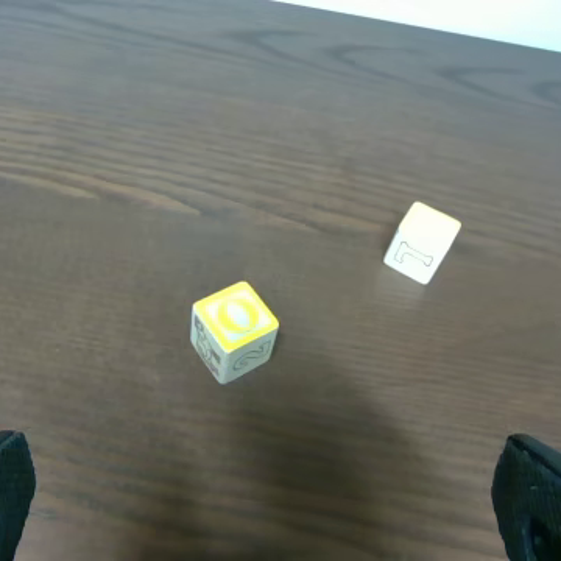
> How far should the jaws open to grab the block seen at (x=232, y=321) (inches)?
1.6 inches
